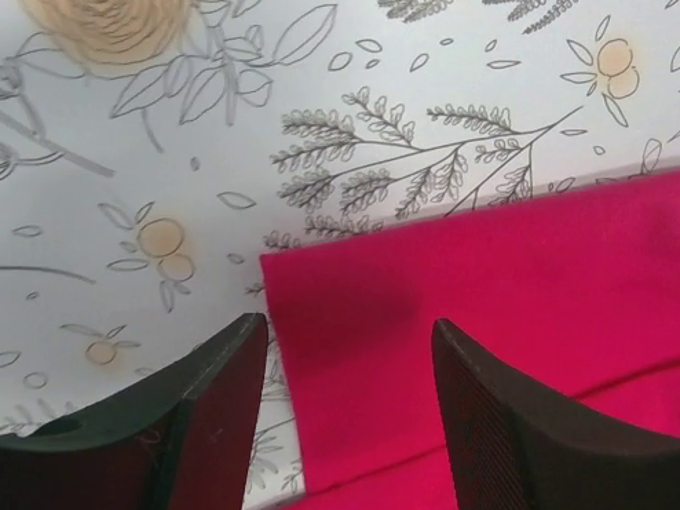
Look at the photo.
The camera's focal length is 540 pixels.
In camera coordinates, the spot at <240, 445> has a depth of 12.0 centimeters.
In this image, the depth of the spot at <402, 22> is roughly 14.1 centimeters.
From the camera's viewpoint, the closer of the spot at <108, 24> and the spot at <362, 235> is the spot at <108, 24>.
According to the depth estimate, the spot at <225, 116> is 14.5 centimeters from the camera.
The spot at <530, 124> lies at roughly 15.6 centimeters from the camera.
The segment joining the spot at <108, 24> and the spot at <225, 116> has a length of 3.5 centimeters.
